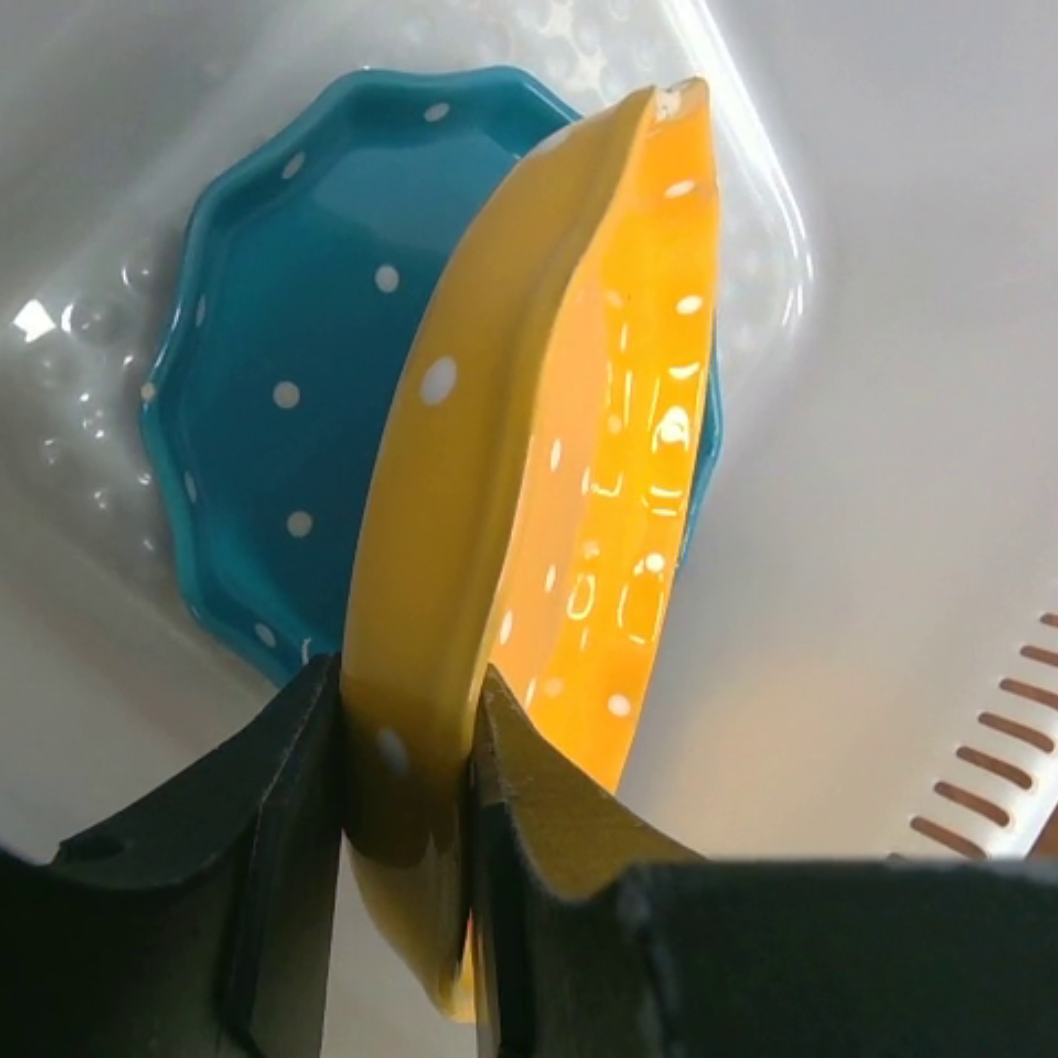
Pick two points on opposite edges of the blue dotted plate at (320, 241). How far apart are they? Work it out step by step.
Actual size: about 15.2 cm
Edge pixels: (188, 604), (423, 75)
Size in the image = sqrt((423 - 188)^2 + (604 - 75)^2) = 579 px
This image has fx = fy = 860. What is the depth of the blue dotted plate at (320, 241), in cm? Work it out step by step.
Distance from the camera = focal length * actual size / size in the image = 860 * 15.2 / 579 = 22.6 cm
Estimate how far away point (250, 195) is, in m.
0.213
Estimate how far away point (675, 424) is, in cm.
23.0
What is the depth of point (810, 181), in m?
0.321
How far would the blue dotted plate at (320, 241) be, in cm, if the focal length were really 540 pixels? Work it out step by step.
Distance from the camera = focal length * actual size / size in the image = 540 * 15.2 / 579 = 14.2 cm
